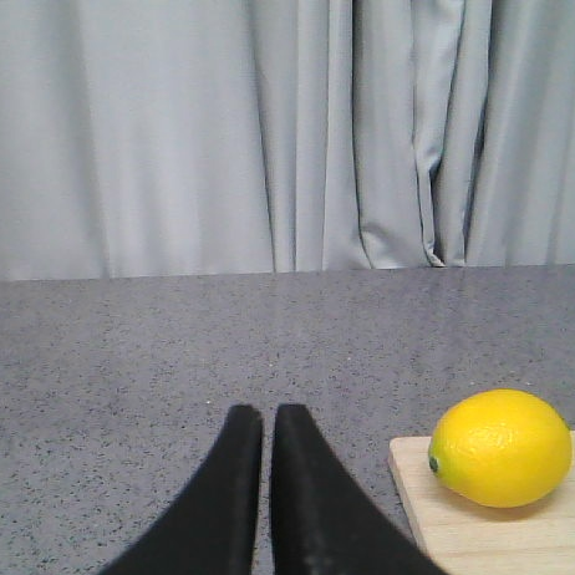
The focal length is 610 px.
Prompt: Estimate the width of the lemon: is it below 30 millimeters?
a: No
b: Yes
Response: a

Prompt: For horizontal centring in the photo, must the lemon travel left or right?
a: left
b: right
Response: a

